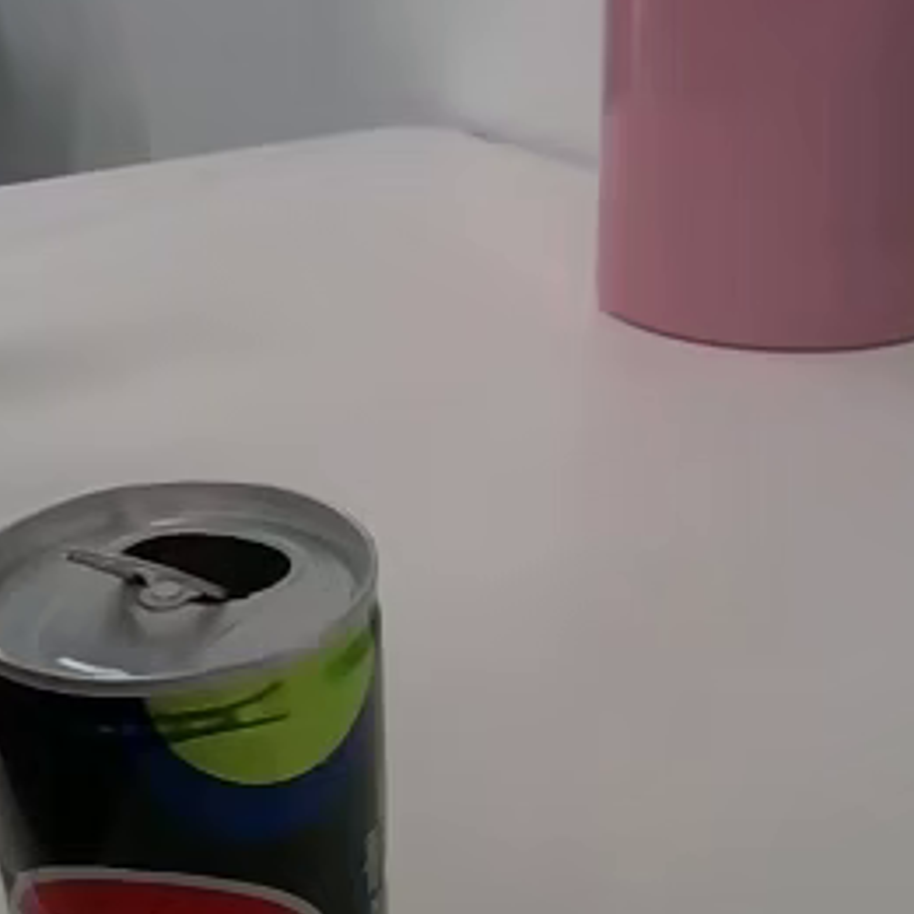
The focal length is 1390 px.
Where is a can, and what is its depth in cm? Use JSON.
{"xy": [180, 754], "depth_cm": 15.2}
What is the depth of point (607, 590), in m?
0.371
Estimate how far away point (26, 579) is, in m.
0.171
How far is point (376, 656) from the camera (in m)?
0.167
